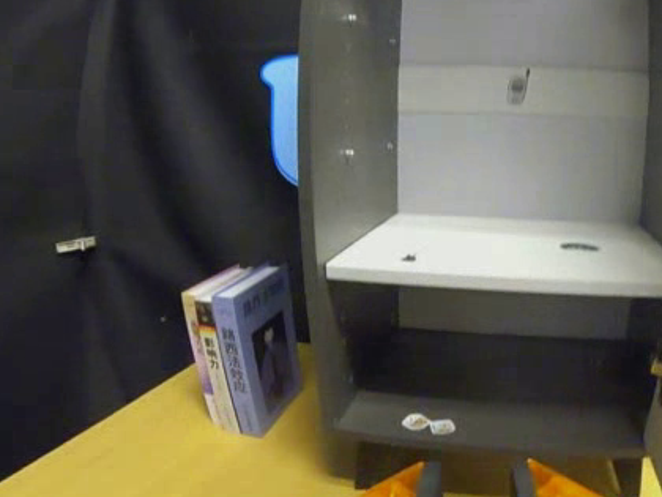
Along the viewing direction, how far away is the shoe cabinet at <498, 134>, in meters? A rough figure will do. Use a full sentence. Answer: The camera is separated from the shoe cabinet at <498, 134> by 0.65 m.
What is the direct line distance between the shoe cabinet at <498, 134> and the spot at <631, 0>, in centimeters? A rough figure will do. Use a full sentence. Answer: In the real scene, the shoe cabinet at <498, 134> and the spot at <631, 0> are separated by 29 cm, point to point.
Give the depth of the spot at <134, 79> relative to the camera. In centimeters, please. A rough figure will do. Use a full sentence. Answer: The spot at <134, 79> appears at a camera distance of 106 cm.
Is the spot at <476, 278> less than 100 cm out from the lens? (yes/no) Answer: yes
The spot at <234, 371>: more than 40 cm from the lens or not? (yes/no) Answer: yes
